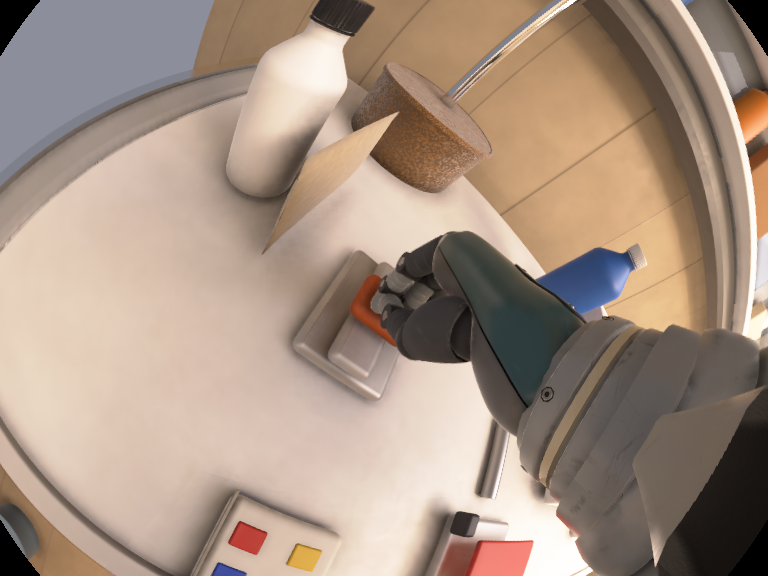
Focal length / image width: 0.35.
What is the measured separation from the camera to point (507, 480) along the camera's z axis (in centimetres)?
30.5

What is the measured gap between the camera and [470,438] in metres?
0.299

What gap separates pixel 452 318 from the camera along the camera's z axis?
0.097 m

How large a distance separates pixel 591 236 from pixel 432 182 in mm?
640

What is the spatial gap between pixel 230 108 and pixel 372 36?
1.745 feet

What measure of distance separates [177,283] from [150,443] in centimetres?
13.3

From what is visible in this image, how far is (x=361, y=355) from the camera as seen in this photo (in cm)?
22.7

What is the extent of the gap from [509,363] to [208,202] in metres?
0.288

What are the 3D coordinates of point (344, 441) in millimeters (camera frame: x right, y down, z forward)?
(-36, 138, 215)

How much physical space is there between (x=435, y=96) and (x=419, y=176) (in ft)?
0.574

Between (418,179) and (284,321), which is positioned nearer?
(284,321)

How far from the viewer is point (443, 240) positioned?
13.4 cm

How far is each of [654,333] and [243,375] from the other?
0.243m

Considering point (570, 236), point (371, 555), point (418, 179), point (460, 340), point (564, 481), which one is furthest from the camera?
point (570, 236)

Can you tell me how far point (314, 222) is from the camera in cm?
29.7

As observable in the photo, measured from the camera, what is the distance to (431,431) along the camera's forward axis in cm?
27.2

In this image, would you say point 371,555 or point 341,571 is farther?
point 371,555

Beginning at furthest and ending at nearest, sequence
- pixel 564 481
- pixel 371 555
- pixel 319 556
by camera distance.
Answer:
pixel 371 555
pixel 319 556
pixel 564 481

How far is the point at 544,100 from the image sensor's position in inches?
19.54

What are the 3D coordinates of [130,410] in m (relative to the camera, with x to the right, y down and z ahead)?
(-0.188, 0.091, 0.122)

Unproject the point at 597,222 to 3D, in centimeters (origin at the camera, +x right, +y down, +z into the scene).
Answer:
(67.6, -20.7, 65.1)

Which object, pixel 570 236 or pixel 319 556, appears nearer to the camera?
pixel 319 556

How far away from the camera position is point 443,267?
122 millimetres
